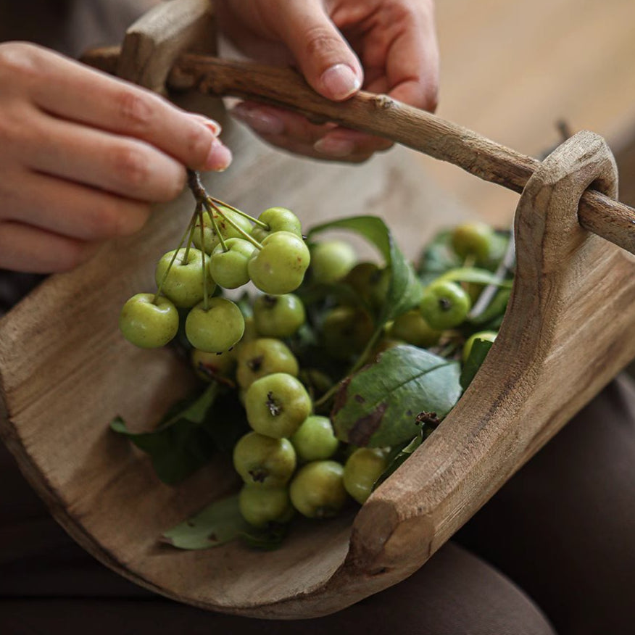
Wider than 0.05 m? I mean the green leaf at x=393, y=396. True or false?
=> false
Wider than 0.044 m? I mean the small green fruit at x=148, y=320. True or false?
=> false
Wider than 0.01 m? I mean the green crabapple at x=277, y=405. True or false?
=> true
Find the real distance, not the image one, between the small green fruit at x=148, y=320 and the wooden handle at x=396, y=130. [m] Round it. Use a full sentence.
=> The distance separating the small green fruit at x=148, y=320 and the wooden handle at x=396, y=130 is roughly 0.12 m.
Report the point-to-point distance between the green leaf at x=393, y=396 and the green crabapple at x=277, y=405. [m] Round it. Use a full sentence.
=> The green leaf at x=393, y=396 and the green crabapple at x=277, y=405 are 0.05 m apart.
